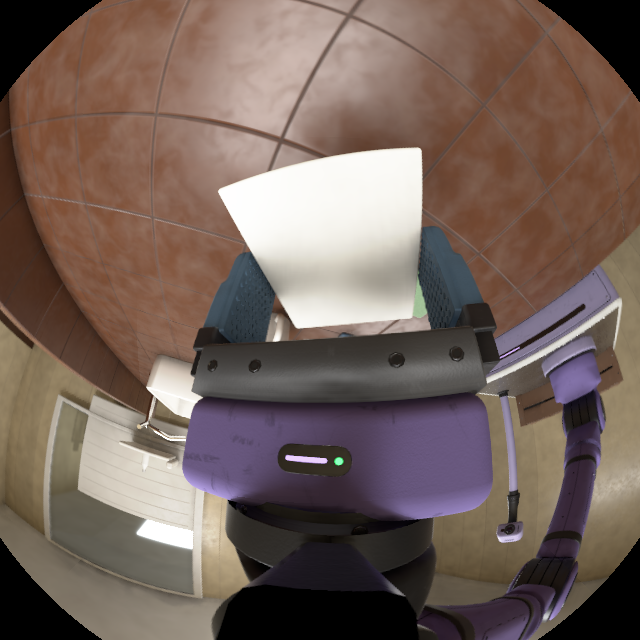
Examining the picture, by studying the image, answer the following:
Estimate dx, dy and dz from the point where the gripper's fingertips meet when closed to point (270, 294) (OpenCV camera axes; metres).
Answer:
(-0.042, 0.016, 0.016)

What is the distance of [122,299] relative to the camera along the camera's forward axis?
41.5 centimetres

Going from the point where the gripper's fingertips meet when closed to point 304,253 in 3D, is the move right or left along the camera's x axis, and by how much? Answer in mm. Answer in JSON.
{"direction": "left", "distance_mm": 19}

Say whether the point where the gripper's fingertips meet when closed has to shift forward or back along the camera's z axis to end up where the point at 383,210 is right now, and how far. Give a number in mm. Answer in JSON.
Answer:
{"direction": "back", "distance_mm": 32}

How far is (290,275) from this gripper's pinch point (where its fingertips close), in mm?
30

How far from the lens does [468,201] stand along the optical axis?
0.216m

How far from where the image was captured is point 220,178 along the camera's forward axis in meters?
0.215

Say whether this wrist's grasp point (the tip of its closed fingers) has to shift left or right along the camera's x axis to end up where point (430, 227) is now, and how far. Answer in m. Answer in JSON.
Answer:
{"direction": "right", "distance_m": 0.043}

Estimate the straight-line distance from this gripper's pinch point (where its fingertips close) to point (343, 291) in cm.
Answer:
2.2

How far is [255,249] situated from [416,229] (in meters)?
0.084

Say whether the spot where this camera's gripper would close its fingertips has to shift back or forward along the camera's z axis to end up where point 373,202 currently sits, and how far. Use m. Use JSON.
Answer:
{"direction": "back", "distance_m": 0.035}

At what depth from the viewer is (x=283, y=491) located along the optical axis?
4.7 cm

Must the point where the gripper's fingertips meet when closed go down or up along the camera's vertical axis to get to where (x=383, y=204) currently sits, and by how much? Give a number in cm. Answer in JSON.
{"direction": "up", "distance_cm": 1.9}

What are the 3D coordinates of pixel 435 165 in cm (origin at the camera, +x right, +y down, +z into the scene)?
(12.3, -16.4, 18.9)

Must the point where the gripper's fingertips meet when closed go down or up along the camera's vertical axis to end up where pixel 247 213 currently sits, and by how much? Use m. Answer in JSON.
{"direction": "up", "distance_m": 0.018}

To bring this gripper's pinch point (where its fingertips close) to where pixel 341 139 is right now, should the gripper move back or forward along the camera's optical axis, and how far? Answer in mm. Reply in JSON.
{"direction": "forward", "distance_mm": 53}

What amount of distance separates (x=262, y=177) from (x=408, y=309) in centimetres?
12.3

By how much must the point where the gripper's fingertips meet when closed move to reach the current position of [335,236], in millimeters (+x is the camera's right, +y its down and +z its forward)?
(-3, -9, -17)

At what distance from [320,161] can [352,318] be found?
111mm

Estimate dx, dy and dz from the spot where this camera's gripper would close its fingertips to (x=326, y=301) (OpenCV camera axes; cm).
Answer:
(-0.6, 2.0, 2.6)
